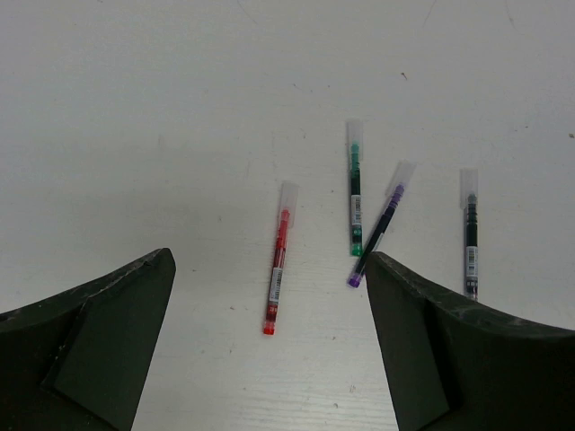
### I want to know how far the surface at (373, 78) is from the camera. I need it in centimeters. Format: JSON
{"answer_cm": 38.6}

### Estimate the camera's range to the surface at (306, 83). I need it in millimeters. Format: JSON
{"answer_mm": 375}

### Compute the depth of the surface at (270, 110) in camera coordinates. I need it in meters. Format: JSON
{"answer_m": 0.362}

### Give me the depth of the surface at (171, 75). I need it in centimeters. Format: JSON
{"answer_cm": 35.9}

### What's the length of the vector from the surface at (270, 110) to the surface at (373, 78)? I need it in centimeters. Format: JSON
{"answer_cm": 12.3}

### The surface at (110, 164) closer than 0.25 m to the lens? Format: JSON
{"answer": false}

